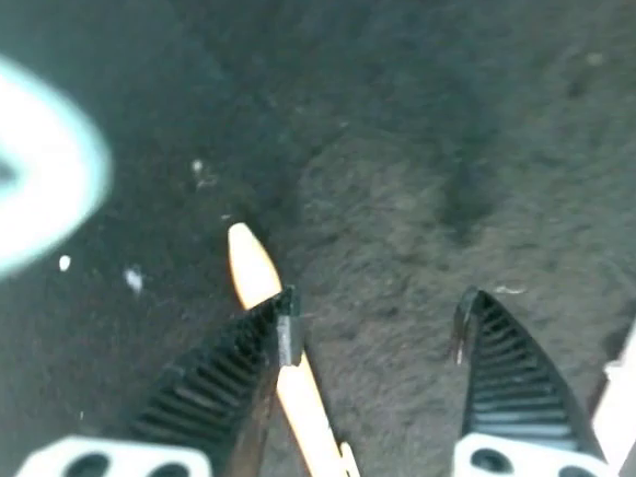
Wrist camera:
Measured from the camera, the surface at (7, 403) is 7.3 inches away.
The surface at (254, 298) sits 6.4 inches from the camera.
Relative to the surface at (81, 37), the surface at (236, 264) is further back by 1.0 inches.
